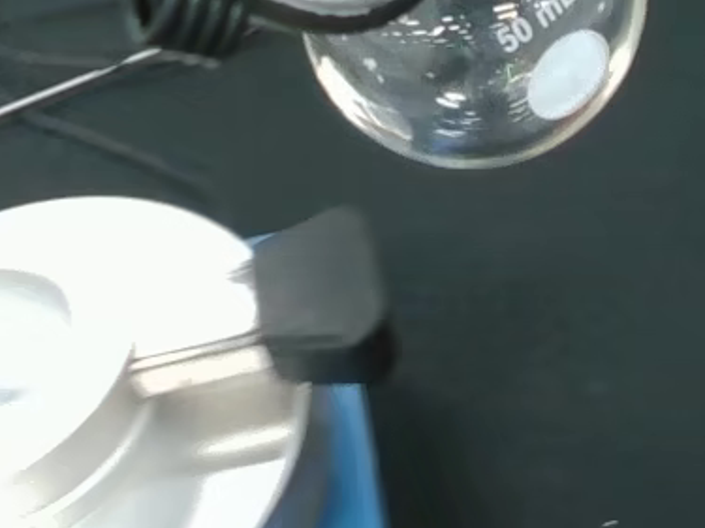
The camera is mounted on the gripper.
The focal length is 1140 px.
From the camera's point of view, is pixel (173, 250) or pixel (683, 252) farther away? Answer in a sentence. Between pixel (683, 252) and pixel (173, 250), the one lying at greater depth is pixel (683, 252).
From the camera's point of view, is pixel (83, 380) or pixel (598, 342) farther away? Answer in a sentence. Between pixel (598, 342) and pixel (83, 380), the one lying at greater depth is pixel (598, 342).
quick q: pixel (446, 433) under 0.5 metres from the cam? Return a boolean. True
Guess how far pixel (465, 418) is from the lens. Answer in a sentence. In this image, the depth of pixel (465, 418) is roughly 0.371 metres.
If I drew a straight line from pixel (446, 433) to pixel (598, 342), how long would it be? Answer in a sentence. Between pixel (446, 433) and pixel (598, 342), the distance is 0.061 metres.
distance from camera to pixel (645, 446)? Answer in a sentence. The photo places pixel (645, 446) at a depth of 0.355 metres.
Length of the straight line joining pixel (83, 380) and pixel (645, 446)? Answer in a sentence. The distance of pixel (83, 380) from pixel (645, 446) is about 0.182 metres.
